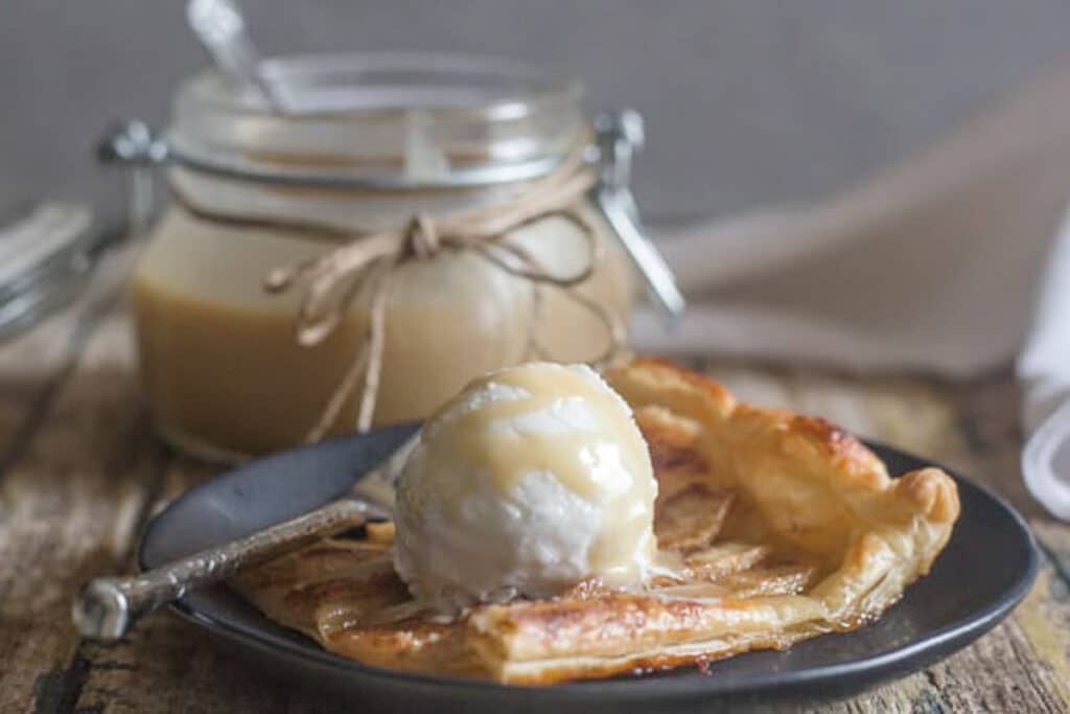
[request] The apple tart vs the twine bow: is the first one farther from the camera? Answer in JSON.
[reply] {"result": false}
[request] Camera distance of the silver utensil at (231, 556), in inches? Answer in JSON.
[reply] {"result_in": 20.6}
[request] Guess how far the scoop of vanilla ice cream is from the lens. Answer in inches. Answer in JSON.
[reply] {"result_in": 20.2}
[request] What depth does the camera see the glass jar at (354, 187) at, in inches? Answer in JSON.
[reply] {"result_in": 25.7}
